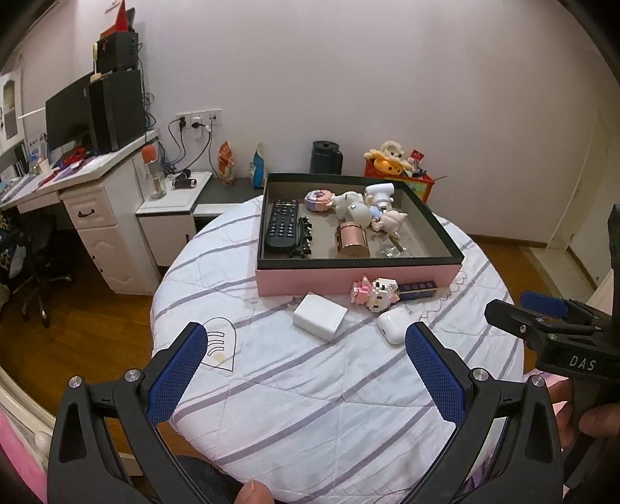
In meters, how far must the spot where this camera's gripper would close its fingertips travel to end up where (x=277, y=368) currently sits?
0.121

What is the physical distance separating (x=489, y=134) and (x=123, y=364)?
242.3 centimetres

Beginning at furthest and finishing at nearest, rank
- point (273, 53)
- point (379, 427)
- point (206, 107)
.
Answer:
point (206, 107) → point (273, 53) → point (379, 427)

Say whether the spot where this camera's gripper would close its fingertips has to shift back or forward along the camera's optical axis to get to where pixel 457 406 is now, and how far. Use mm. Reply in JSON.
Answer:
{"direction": "back", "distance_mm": 75}

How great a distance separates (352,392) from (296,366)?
0.063m

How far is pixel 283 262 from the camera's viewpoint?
0.849ft

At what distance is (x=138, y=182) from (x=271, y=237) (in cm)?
97.1

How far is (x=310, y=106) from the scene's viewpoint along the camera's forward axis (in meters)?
1.006

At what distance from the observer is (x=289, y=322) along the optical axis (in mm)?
263

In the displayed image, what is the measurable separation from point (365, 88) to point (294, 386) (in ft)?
4.064

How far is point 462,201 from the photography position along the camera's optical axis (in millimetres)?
1404

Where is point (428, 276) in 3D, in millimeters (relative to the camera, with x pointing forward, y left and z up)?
(294, -170, -29)

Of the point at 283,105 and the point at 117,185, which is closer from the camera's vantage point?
the point at 117,185

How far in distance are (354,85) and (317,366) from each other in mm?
1199

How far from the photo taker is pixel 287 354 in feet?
0.761

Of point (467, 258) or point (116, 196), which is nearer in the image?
point (467, 258)

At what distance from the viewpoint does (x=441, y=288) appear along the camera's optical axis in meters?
0.314

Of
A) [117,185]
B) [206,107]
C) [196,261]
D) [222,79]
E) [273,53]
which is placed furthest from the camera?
[206,107]

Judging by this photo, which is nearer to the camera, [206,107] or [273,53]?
[273,53]

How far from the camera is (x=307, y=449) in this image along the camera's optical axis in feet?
0.520

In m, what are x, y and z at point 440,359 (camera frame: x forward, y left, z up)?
(0.074, -0.052, -0.040)

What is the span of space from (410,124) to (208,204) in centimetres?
111.8

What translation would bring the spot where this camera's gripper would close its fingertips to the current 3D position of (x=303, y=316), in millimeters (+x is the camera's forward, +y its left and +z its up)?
(119, 0, -31)

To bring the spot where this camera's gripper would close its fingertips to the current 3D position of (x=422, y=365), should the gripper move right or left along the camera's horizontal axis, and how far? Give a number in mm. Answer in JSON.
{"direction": "right", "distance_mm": 51}

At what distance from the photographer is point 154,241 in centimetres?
101.8

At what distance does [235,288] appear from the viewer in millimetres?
290

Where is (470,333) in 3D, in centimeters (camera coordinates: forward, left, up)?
(25.3, -22.6, -10.7)
